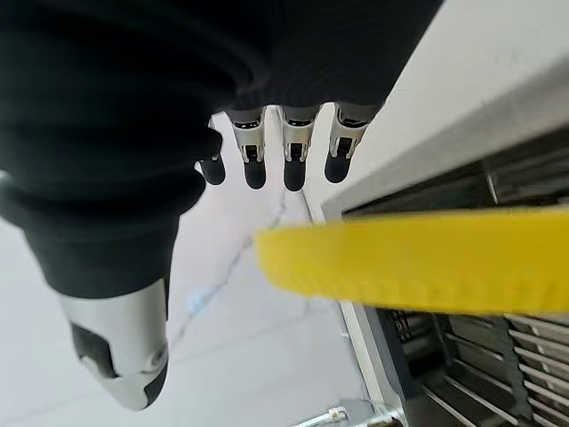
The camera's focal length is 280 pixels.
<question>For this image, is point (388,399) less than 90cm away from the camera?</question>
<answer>yes</answer>
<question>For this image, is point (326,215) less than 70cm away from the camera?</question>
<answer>yes</answer>
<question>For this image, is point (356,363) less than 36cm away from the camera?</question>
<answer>no</answer>
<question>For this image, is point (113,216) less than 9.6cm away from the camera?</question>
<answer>yes</answer>
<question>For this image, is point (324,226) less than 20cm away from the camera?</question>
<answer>yes</answer>
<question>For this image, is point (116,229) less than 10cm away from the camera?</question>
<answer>yes</answer>
